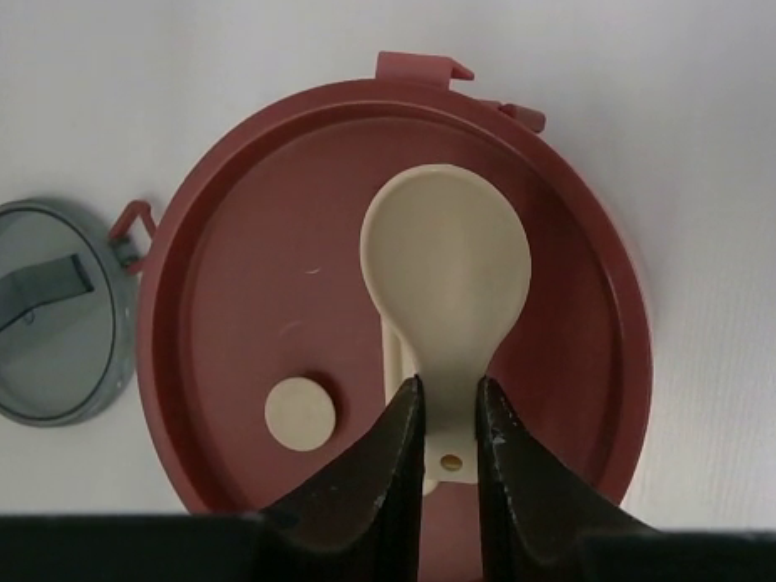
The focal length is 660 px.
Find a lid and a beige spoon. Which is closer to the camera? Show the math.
Lid: pixel (39, 337), depth ≈ 40.0 cm
Beige spoon: pixel (444, 249), depth ≈ 14.0 cm
Comparison: 14.0 < 40.0
Closer to the camera: beige spoon
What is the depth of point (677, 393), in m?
0.307
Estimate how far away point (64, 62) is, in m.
0.397
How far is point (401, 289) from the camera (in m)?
0.142
